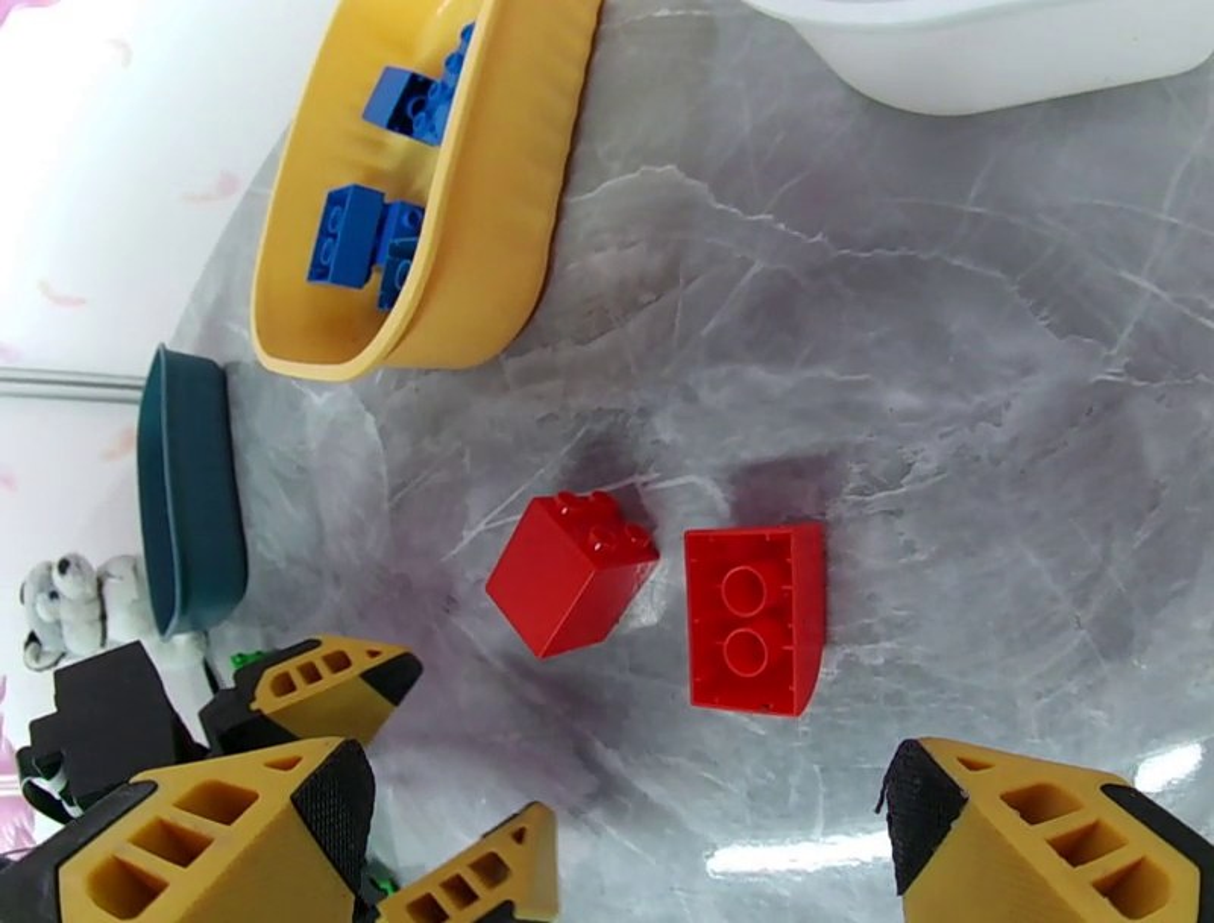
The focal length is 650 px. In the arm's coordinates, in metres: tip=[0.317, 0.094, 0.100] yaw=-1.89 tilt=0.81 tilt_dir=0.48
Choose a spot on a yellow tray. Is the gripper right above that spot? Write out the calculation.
Yellow tray: at (503, 199)
Spot straight below the gripper: (813, 674)
Error right in the image ≈ -0.091 m
Error up in the image ≈ 0.142 m
Image right, in the arm's axes = (cos(yaw), sin(yaw)) = (cos(-1.89), sin(-1.89)) = (-0.314, -0.949)
Image up, in the arm's axes = (-sin(yaw), cos(yaw)) = (0.949, -0.314)
Move = error right × image right + error up × image up = -0.091 × (-0.314, -0.949) + 0.142 × (0.949, -0.314) = (0.163, 0.042) m
Target = tip + move = (0.317, 0.094) + (0.163, 0.042) = (0.480, 0.136) m
Distance to move = √(0.163² + 0.042²) = 0.168 m
Lined up (within 0.02 m)? 0.168 ≥ 0.02, so no
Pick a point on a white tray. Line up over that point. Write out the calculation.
White tray: at (988, 55)
Spot straight below the gripper: (813, 674)
Error right in the image ≈ 0.062 m
Error up in the image ≈ 0.141 m
Image right, in the arm's axes = (cos(yaw), sin(yaw)) = (cos(-1.89), sin(-1.89)) = (-0.314, -0.949)
Image up, in the arm's axes = (-sin(yaw), cos(yaw)) = (0.949, -0.314)
Move = error right × image right + error up × image up = 0.062 × (-0.314, -0.949) + 0.141 × (0.949, -0.314) = (0.114, -0.103) m
Target = tip + move = (0.317, 0.094) + (0.114, -0.103) = (0.431, -0.009) m
Distance to move = √(0.114² + (-0.103)²) = 0.154 m
Lined up before the move (within 0.02 m)? 0.154 ≥ 0.02, so no
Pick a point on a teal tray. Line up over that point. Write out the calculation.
Teal tray: at (190, 501)
Spot straight below the gripper: (813, 674)
Error right in the image ≈ -0.439 m
Error up in the image ≈ 0.041 m
Image right, in the arm's axes = (cos(yaw), sin(yaw)) = (cos(-1.89), sin(-1.89)) = (-0.314, -0.949)
Image up, in the arm's axes = (-sin(yaw), cos(yaw)) = (0.949, -0.314)
Move = error right × image right + error up × image up = -0.439 × (-0.314, -0.949) + 0.041 × (0.949, -0.314) = (0.177, 0.404) m
Target = tip + move = (0.317, 0.094) + (0.177, 0.404) = (0.494, 0.498) m
Distance to move = √(0.177² + 0.404²) = 0.441 m
Lined up before the move (within 0.02 m)? 0.441 ≥ 0.02, so no
